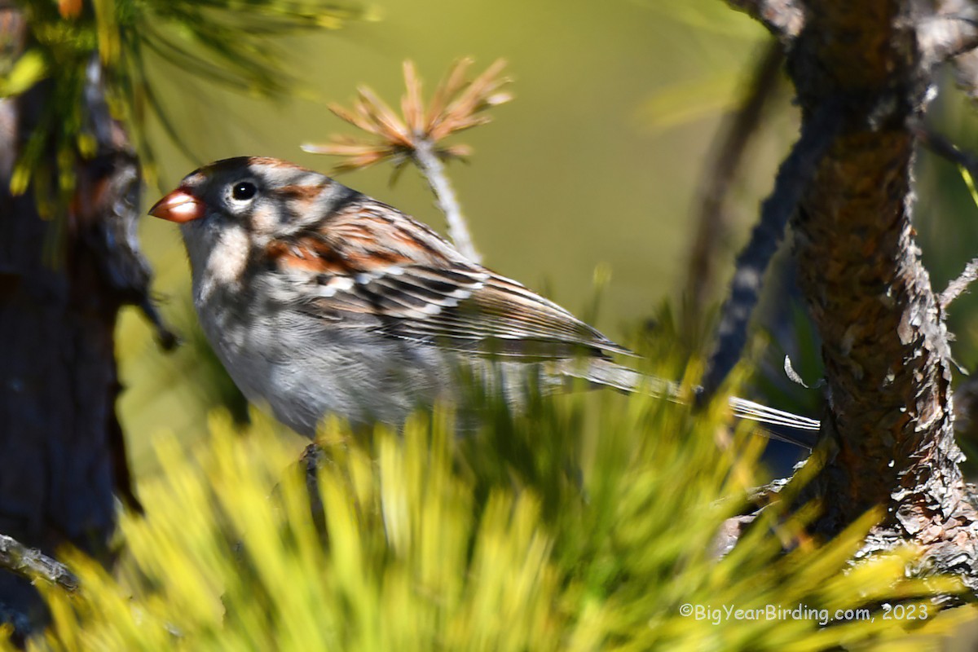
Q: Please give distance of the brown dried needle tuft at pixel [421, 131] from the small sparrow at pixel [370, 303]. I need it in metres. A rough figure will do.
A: 0.04
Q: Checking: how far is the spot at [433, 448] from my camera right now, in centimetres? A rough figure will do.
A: 19
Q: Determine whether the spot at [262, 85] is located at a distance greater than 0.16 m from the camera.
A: yes
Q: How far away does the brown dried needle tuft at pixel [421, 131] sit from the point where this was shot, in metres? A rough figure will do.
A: 0.29
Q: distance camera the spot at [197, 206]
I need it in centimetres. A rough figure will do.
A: 32
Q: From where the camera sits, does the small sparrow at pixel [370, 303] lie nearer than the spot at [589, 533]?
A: no
